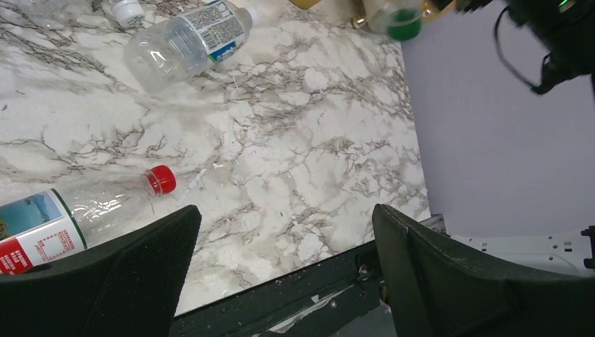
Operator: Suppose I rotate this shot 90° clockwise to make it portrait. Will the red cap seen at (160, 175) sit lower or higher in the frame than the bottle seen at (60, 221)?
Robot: Lower
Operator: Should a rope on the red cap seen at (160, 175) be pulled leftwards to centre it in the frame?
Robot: No
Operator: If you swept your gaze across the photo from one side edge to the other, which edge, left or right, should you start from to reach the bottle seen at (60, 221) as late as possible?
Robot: Right
